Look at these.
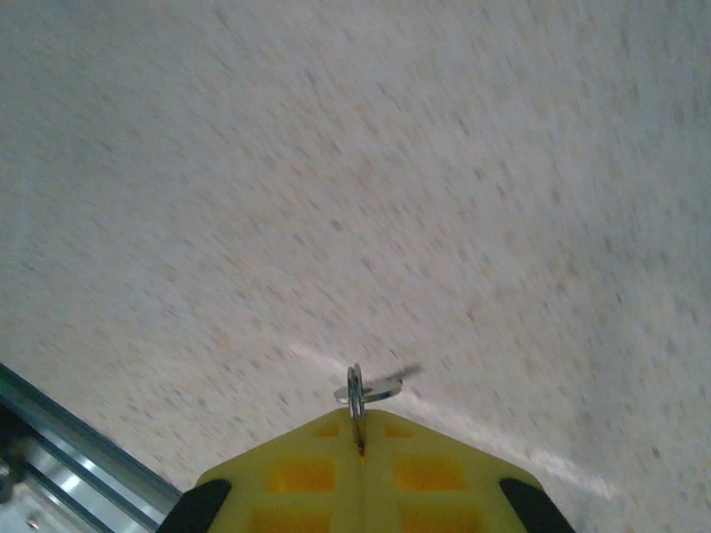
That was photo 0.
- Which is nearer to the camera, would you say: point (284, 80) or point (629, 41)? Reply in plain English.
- Of point (284, 80) and point (629, 41), the lower depth value goes to point (629, 41).
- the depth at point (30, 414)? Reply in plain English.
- From where the picture was taken, point (30, 414) is about 335 mm away.
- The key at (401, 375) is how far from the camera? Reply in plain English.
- The key at (401, 375) sits 204 mm from the camera.
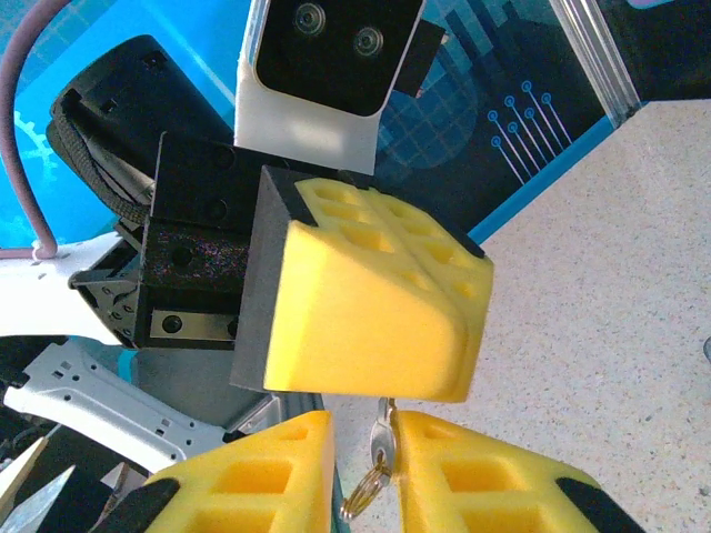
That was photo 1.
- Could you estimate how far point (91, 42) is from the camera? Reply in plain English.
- The range from the camera to point (91, 42) is 587 mm.
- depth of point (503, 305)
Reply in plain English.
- Point (503, 305) appears at a camera distance of 568 mm.
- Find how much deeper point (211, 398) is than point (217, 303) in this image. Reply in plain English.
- Compared with point (217, 303), point (211, 398) is farther from the lens by 646 mm.
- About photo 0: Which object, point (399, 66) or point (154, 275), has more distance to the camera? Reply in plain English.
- In terms of distance to the camera, between point (399, 66) and point (154, 275) the larger belongs to point (154, 275).
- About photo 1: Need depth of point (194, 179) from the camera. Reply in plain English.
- Point (194, 179) appears at a camera distance of 123 mm.
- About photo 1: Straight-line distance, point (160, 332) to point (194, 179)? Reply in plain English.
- The actual distance between point (160, 332) and point (194, 179) is close to 51 mm.
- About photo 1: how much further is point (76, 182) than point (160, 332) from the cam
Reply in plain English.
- With point (160, 332) set to zero depth, point (76, 182) sits at 504 mm.
